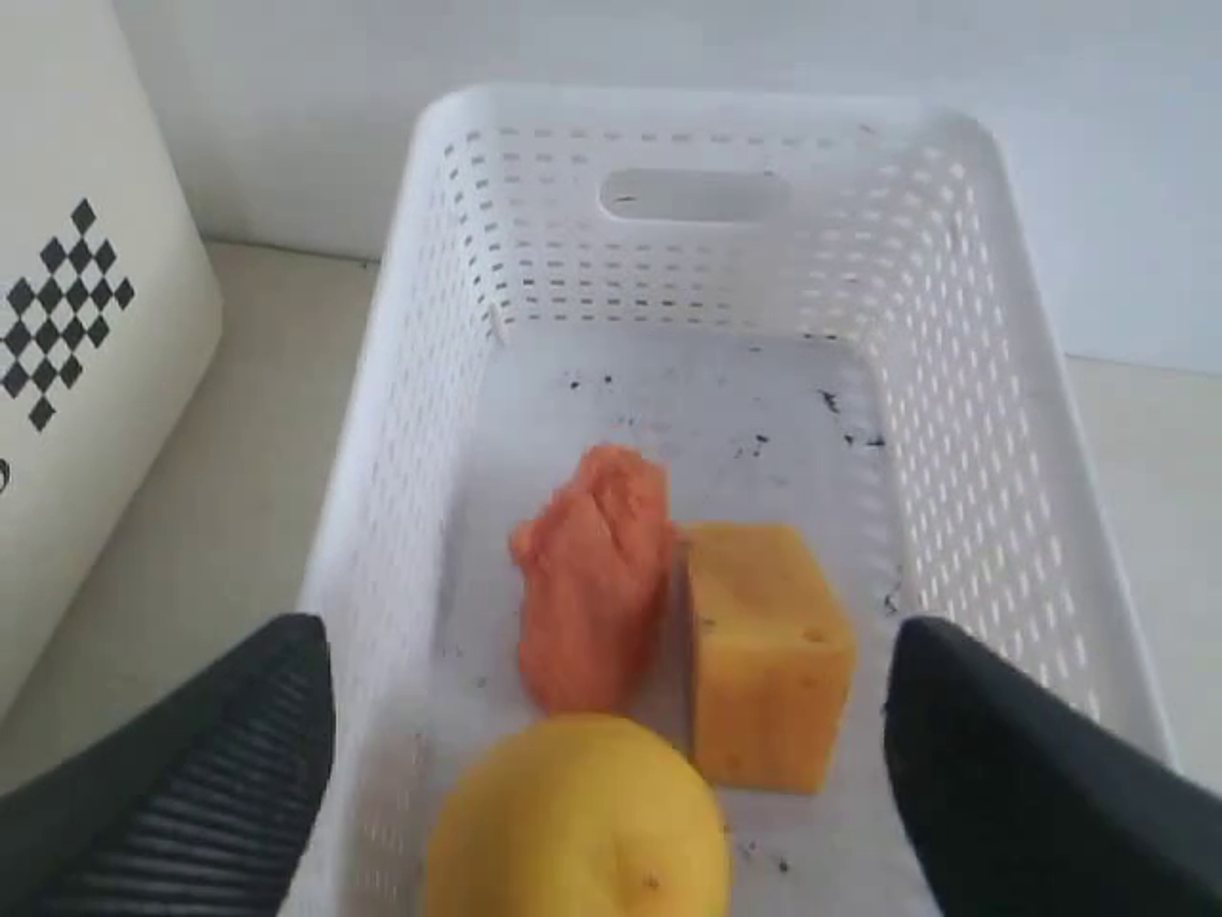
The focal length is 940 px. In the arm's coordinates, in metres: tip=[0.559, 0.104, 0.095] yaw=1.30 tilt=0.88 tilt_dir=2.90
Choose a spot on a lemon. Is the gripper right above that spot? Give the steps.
Lemon: at (583, 816)
Spot straight below the gripper: (617, 776)
Error right in the image ~ -0.005 m
Error up in the image ~ -0.007 m
Image right, in the arm's axes = (cos(yaw), sin(yaw)) = (cos(1.30), sin(1.30)) = (0.267, 0.964)
Image up, in the arm's axes = (-sin(yaw), cos(yaw)) = (-0.964, 0.267)
Move = error right * image right + error up * image up = -0.005 * (0.267, 0.964) + (-0.007) * (-0.964, 0.267) = (0.005, -0.007) m
Goal = tip + move = (0.559, 0.104) + (0.005, -0.007) = (0.564, 0.097) m
Length of the move = sqrt(0.005**2 + (-0.007)**2) = 0.009 m
Lined up (within 0.02 m)? 0.009 < 0.02, so yes
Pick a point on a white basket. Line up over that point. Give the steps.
White basket: at (881, 405)
Spot straight below the gripper: (617, 776)
Error right in the image ~ 0.081 m
Error up in the image ~ 0.119 m
Image right, in the arm's axes = (cos(yaw), sin(yaw)) = (cos(1.30), sin(1.30)) = (0.267, 0.964)
Image up, in the arm's axes = (-sin(yaw), cos(yaw)) = (-0.964, 0.267)
Move = error right * image right + error up * image up = 0.081 * (0.267, 0.964) + 0.119 * (-0.964, 0.267) = (-0.093, 0.110) m
Goal = tip + move = (0.559, 0.104) + (-0.093, 0.110) = (0.466, 0.214) m
Length of the move = sqrt((-0.093)**2 + 0.110**2) = 0.144 m
Lined up before moving (within 0.02 m)? 0.144 >= 0.02, so no
